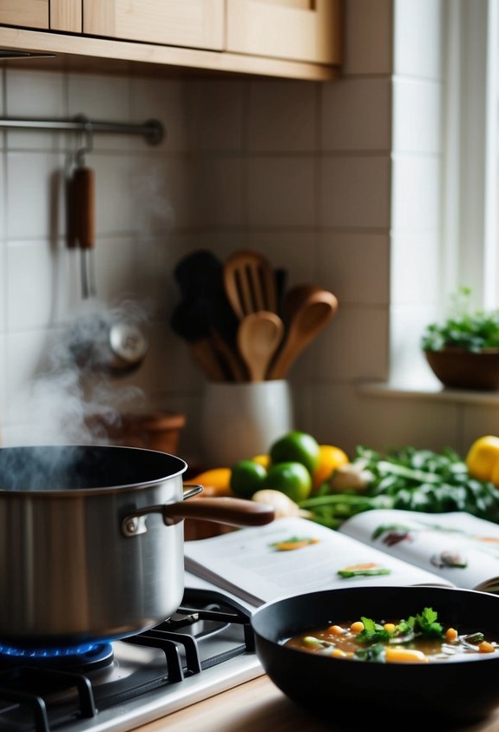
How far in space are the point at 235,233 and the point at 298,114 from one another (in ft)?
0.79

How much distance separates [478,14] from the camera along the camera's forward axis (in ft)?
7.11

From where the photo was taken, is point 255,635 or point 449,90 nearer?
point 255,635

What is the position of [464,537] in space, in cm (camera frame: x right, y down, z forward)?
(28, 22, 157)

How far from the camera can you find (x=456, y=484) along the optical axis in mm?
1791

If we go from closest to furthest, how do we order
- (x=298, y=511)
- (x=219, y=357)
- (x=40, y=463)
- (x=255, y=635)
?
(x=255, y=635) → (x=40, y=463) → (x=298, y=511) → (x=219, y=357)

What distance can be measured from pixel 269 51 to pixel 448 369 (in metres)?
0.61

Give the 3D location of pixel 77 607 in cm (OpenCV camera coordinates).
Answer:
(-14, 20, 100)

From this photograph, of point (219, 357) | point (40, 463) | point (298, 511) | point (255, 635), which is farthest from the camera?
point (219, 357)

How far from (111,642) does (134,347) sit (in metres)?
0.87

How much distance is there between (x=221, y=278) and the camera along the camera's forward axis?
2.02 m

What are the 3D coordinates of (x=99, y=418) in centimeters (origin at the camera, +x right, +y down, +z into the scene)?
(-23, 8, 192)

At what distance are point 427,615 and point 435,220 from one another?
3.98ft

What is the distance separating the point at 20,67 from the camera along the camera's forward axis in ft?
5.96

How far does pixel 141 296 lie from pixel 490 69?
0.73m

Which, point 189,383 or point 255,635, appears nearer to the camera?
point 255,635

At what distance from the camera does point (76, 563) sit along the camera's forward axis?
99 centimetres

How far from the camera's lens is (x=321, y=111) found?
2.11 m

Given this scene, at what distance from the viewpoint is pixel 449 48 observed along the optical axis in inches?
85.2

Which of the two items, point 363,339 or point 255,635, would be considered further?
point 363,339

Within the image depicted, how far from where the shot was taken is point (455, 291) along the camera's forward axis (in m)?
2.23

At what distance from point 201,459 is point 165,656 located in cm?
96

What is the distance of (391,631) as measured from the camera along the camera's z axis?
1.08 metres
